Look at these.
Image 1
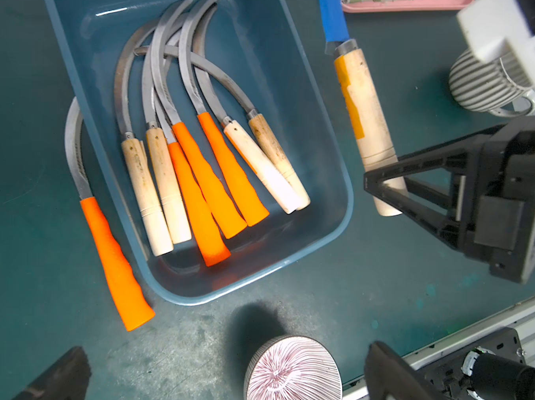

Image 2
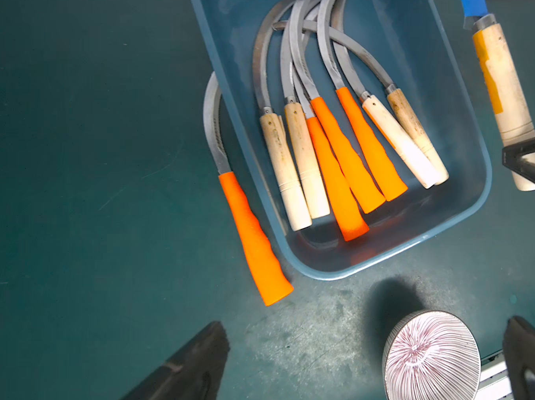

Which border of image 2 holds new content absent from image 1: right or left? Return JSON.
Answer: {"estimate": "left"}
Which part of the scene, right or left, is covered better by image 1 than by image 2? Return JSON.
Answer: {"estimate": "right"}
